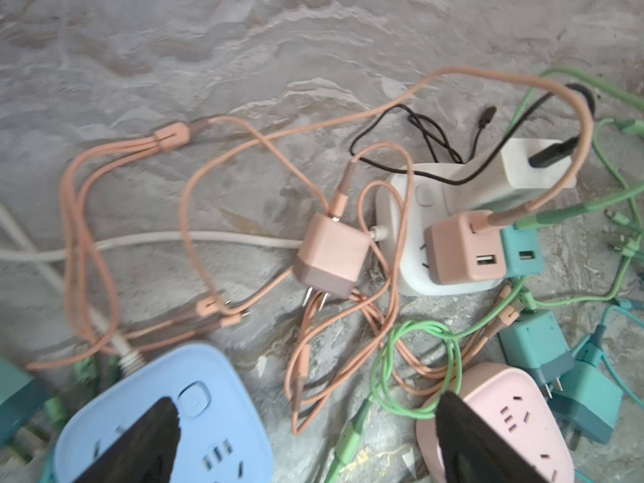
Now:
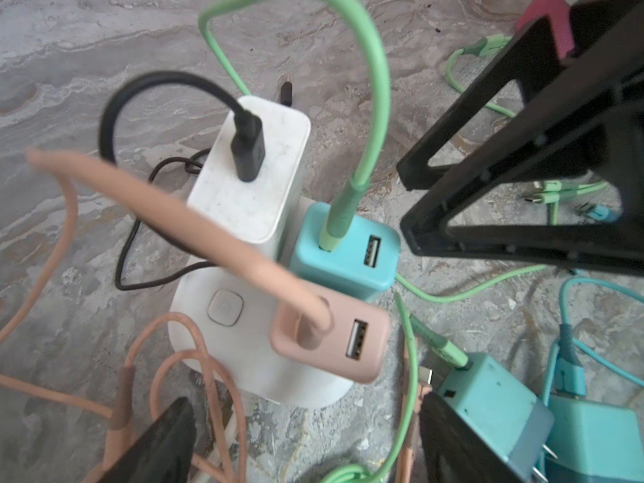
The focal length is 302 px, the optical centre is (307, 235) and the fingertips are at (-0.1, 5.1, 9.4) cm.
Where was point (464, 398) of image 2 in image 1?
[528, 323]
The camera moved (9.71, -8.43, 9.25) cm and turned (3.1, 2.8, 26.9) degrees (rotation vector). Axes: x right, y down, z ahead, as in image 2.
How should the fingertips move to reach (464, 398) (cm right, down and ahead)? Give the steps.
In image 1: (528, 323)
Lens distortion: small
Without the rotation = (528, 323) rotated by (-3.1, -2.8, -26.9) degrees = (527, 233)
Disparity in y = 233 − 398 = -165 px
Pixels from centre = 233 − 235 = -2 px
Depth = (focal length × move down − pixels from centre × move ahead) ÷ disparity = (302 × (-8.43) − (-2) × 9.25) ÷ (-165) = (-2545.86 − (-18.5)) ÷ (-165) = -2527.36 ÷ (-165) = 15.3 cm
Right of the camera ≈ 8.0 cm
Down from the camera ≈ 7.7 cm
From the fingertips = (right, down, depth) − fingertips = (8.0, 7.7, 15.3) − (-0.1, 5.1, 9.4) = (8.1, 2.6, 5.9) cm
Would the fingertips close on that exact spot? no
